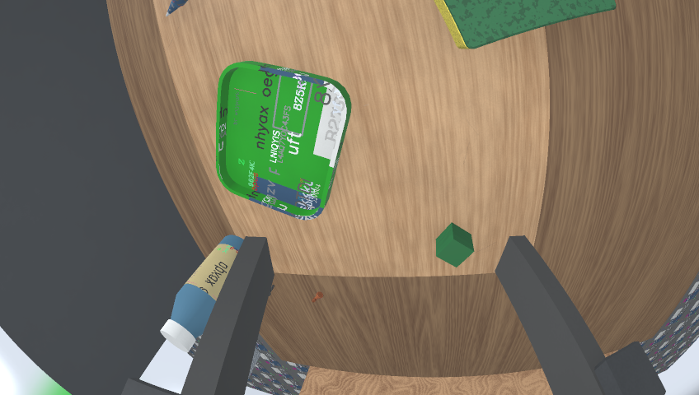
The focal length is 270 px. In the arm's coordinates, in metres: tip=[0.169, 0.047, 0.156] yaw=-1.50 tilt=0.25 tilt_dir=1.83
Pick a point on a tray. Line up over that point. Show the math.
Tray: pixel (279, 136)
Going straight down, the gripper lands at: (408, 154)
Offset right in the image ≈ -0.091 m
Offset up in the image ≈ 0.005 m
Image right, in the arm's axes = (cos(yaw), sin(yaw)) = (cos(-1.50), sin(-1.50)) = (0.071, -0.997)
Image up, in the arm's axes = (-sin(yaw), cos(yaw)) = (0.997, 0.071)
Move = offset right × image right + offset up × image up = -0.091 × (0.071, -0.997) + 0.005 × (0.997, 0.071) = (-0.001, 0.091) m
New position = tip + move = (0.169, 0.047) + (-0.001, 0.091) = (0.168, 0.138) m
Distance to move = √((-0.001)² + 0.091²) = 0.091 m
Lined up before moving (within 0.02 m)? 0.091 ≥ 0.02, so no
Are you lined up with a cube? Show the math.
Cube: pixel (454, 245)
Going straight down, the gripper lands at: (408, 154)
Offset right in the image ≈ 0.042 m
Offset up in the image ≈ -0.055 m
Image right, in the arm's axes = (cos(yaw), sin(yaw)) = (cos(-1.50), sin(-1.50)) = (0.071, -0.997)
Image up, in the arm's axes = (-sin(yaw), cos(yaw)) = (0.997, 0.071)
Move = offset right × image right + offset up × image up = 0.042 × (0.071, -0.997) + (-0.055) × (0.997, 0.071) = (-0.052, -0.046) m
New position = tip + move = (0.169, 0.047) + (-0.052, -0.046) = (0.117, 0.001) m
Distance to move = √((-0.052)² + (-0.046)²) = 0.069 m
Lined up (within 0.02 m)? 0.069 ≥ 0.02, so no
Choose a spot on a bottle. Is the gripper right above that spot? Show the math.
Bottle: pixel (200, 295)
Going straight down, the gripper lands at: (408, 154)
Offset right in the image ≈ -0.149 m
Offset up in the image ≈ -0.109 m
Image right, in the arm's axes = (cos(yaw), sin(yaw)) = (cos(-1.50), sin(-1.50)) = (0.071, -0.997)
Image up, in the arm's axes = (-sin(yaw), cos(yaw)) = (0.997, 0.071)
Move = offset right × image right + offset up × image up = -0.149 × (0.071, -0.997) + (-0.109) × (0.997, 0.071) = (-0.119, 0.141) m
New position = tip + move = (0.169, 0.047) + (-0.119, 0.141) = (0.050, 0.188) m
Distance to move = √((-0.119)² + 0.141²) = 0.185 m
Lined up (within 0.02 m)? 0.185 ≥ 0.02, so no
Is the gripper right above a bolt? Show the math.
Bolt: pixel (318, 295)
Going straight down, the gripper lands at: (408, 154)
Offset right in the image ≈ -0.069 m
Offset up in the image ≈ -0.162 m
Image right, in the arm's axes = (cos(yaw), sin(yaw)) = (cos(-1.50), sin(-1.50)) = (0.071, -0.997)
Image up, in the arm's axes = (-sin(yaw), cos(yaw)) = (0.997, 0.071)
Move = offset right × image right + offset up × image up = -0.069 × (0.071, -0.997) + (-0.162) × (0.997, 0.071) = (-0.166, 0.057) m
New position = tip + move = (0.169, 0.047) + (-0.166, 0.057) = (0.003, 0.104) m
Distance to move = √((-0.166)² + 0.057²) = 0.176 m
Lined up (within 0.02 m)? 0.176 ≥ 0.02, so no
